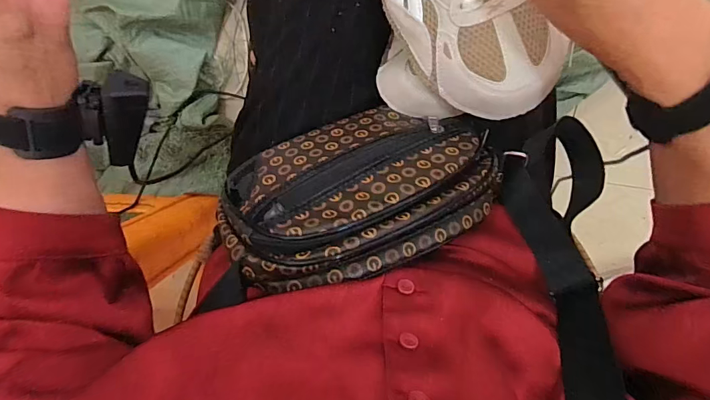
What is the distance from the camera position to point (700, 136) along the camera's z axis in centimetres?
24.3

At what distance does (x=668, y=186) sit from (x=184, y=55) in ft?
2.509

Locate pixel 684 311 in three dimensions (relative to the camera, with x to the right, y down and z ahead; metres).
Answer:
(0.209, 0.071, 0.259)

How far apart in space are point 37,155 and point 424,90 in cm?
28.8

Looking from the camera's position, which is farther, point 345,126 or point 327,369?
point 345,126

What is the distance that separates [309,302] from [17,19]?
23.5 centimetres

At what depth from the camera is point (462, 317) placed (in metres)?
0.272

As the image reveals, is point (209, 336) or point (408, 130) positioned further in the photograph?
point (408, 130)

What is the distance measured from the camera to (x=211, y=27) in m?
0.786

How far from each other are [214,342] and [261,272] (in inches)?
2.06

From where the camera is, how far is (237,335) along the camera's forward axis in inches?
9.45

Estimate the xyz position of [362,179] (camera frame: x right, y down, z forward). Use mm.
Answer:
(5, -15, 300)

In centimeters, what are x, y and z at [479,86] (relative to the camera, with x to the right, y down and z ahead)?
(9.4, -8.5, 30.6)

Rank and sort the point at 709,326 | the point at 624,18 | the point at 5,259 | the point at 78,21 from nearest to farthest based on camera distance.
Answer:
the point at 624,18 → the point at 709,326 → the point at 5,259 → the point at 78,21

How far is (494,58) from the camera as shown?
0.296 metres

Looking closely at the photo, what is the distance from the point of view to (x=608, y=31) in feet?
0.745

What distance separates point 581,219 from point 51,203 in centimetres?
84.0

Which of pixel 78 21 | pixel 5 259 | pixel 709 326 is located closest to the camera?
pixel 709 326

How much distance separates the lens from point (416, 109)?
357 mm

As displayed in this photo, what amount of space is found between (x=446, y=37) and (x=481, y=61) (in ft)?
0.103

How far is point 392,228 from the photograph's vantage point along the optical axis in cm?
27.5

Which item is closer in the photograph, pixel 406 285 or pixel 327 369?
pixel 327 369

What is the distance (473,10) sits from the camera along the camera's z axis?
291 millimetres
